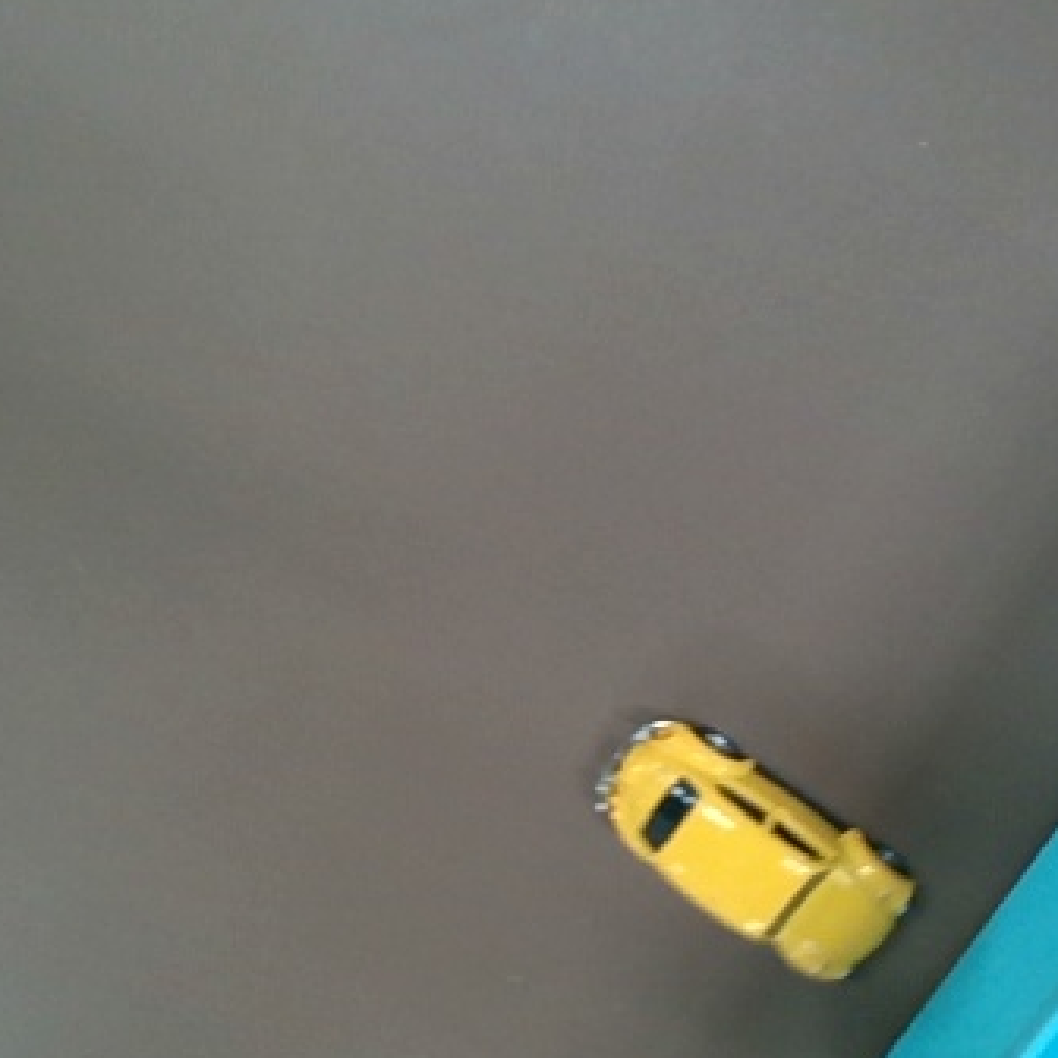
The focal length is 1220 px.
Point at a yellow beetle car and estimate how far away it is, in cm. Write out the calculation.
Pixel: (791, 876)
Opposite edges: (617, 757), (882, 938)
Span in the image = √((882 − 617)² + (938 − 757)²) = 321 px
Physical span ≈ 10.6 cm
Depth = focal length × physical span ÷ span in the image = 1220 × 10.6 ÷ 321 = 40.3 cm
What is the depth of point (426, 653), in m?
0.418
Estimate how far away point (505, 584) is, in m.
0.407
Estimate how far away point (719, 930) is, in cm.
43.2
